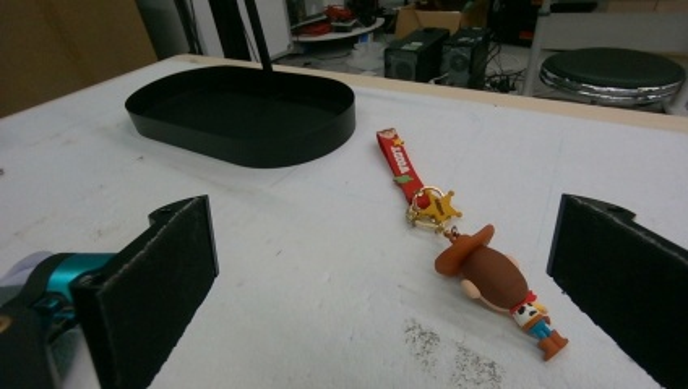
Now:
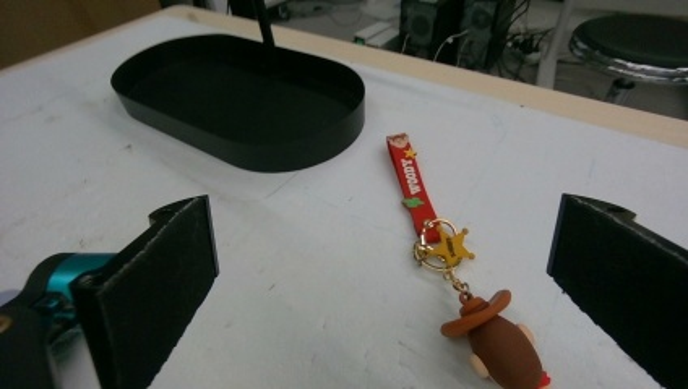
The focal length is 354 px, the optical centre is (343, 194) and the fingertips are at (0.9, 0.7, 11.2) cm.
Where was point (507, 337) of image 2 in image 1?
[493, 261]
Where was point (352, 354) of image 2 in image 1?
[356, 298]
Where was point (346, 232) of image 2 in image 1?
[344, 207]
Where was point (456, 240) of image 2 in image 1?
[444, 201]
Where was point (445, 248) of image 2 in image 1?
[434, 208]
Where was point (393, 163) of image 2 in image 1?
[383, 152]
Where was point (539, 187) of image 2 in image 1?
[516, 161]
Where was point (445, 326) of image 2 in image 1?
[437, 260]
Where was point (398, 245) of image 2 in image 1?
[392, 213]
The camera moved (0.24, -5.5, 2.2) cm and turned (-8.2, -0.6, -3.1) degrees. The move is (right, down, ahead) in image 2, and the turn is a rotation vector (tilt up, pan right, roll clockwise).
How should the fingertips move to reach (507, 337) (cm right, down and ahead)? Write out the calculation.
Same point in image 1: (493, 261)
Lens distortion: small
Without the rotation = (493, 261) rotated by (8.2, 0.6, 3.1) degrees = (492, 218)
Parallax in y = 218 − 337 = -119 px
Pixels from centre = 218 − 194 = 24 px
Depth = (focal length × move down − pixels from centre × move ahead) / parallax = (354 × (-5.5) − 24 × 2.2) / (-119) = (-1947 − 52.8) / (-119) = -1999.8 / (-119) = 16.8 cm
Right of the camera = (x − centre x) × depth / focal length = (507 − 343) × 16.8 / 354 = 7.8 cm
Down from the camera = (y − centre y) × depth / focal length = (337 − 194) × 16.8 / 354 = 6.8 cm
From the fingertips = (right, down, depth) − fingertips = (7.8, 6.8, 16.8) − (0.9, 0.7, 11.2) = (6.9, 6.1, 5.6) cm
Between the fingers? no
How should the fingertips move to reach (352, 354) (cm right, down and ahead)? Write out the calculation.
Same point in image 1: (356, 298)
Lens distortion: small
Without the rotation = (356, 298) rotated by (8.2, 0.6, 3.1) degrees = (355, 246)
Parallax in y = 246 − 354 = -108 px
Pixels from centre = 246 − 194 = 52 px
Depth = (focal length × move down − pixels from centre × move ahead) / parallax = (354 × (-5.5) − 52 × 2.2) / (-108) = (-1947 − 114.4) / (-108) = -2061.4 / (-108) = 19.1 cm
Right of the camera = (x − centre x) × depth / focal length = (352 − 343) × 19.1 / 354 = 0.5 cm
Down from the camera = (y − centre y) × depth / focal length = (354 − 194) × 19.1 / 354 = 8.6 cm
From the fingertips = (right, down, depth) − fingertips = (0.5, 8.6, 19.1) − (0.9, 0.7, 11.2) = (-0.4, 7.9, 7.9) cm
Between the fingers? no
